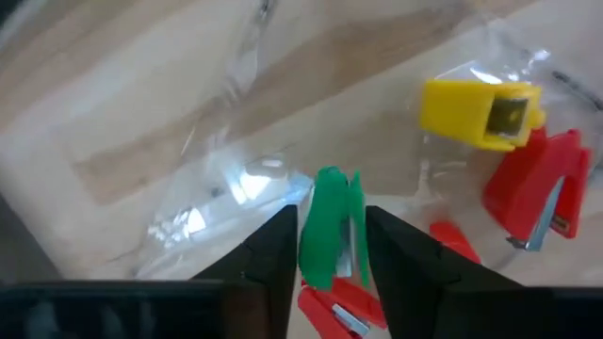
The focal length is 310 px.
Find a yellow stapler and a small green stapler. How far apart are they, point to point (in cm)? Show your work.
Yellow stapler: pixel (480, 114), depth ≈ 8.4 cm
Small green stapler: pixel (330, 226), depth ≈ 9.9 cm
Difference in the image plane ≈ 5.3 cm
Depth difference = 9.9 - 8.4 = 1.5 cm
Total distance = √(difference in the image plane² + depth difference²) = √(5.3² + 1.5²) = 5.5 cm
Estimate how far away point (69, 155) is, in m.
0.151
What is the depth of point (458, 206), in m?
0.131
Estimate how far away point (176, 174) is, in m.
0.146
